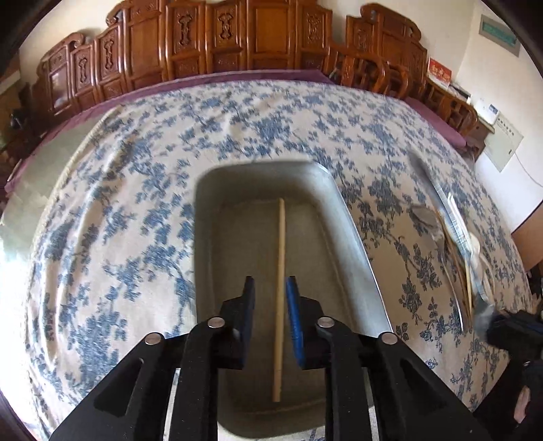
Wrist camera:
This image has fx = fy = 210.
The distance from the camera to the lone chopstick @ (x=279, y=299) is 17.2 centimetres.
The distance from the camera to the grey tray @ (x=353, y=233) is 15.3 centimetres.
The distance from the camera to the flowered cloth @ (x=112, y=216) is 20.6 centimetres.
The distance from the camera to point (x=116, y=93) is 77.6 centimetres.
The distance from the camera to point (x=191, y=85) is 73.7 centimetres.
The distance from the camera to point (x=142, y=80) is 78.3 centimetres.
Point (x=192, y=367) has a depth from the camera of 5.3 centimetres.
